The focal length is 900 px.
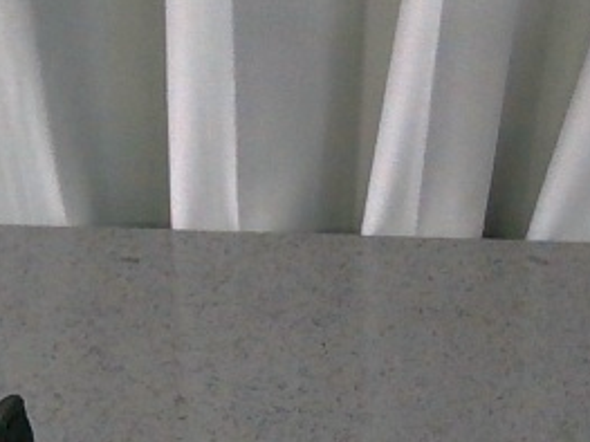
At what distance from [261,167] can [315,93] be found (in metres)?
0.062

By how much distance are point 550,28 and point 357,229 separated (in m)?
0.198

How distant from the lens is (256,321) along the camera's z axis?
0.549m

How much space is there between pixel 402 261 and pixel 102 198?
22.2cm

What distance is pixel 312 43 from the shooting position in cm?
57.2

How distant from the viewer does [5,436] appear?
9.1 cm

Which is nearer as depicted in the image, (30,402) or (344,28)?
(30,402)

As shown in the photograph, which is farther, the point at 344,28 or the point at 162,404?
the point at 344,28

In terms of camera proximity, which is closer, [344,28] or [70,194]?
[344,28]

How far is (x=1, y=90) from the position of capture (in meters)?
0.576

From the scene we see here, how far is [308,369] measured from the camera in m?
0.512

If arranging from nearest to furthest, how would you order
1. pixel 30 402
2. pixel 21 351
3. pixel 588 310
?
pixel 30 402, pixel 21 351, pixel 588 310

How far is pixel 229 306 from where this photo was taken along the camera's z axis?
1.845ft

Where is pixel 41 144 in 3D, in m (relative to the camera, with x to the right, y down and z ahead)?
(-0.168, -0.050, 0.599)

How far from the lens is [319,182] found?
63.6cm

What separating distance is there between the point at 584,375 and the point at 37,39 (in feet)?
1.265

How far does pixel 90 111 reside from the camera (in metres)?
0.614

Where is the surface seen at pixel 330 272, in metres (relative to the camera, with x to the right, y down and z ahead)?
(0.024, 0.035, 0.596)

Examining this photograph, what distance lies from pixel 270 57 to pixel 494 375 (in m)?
0.238

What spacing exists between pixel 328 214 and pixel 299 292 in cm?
9.4

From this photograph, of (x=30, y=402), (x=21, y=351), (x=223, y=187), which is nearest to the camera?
(x=30, y=402)

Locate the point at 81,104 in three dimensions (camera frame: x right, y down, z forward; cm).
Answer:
(-14.3, -7.8, 60.6)

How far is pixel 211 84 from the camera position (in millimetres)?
569
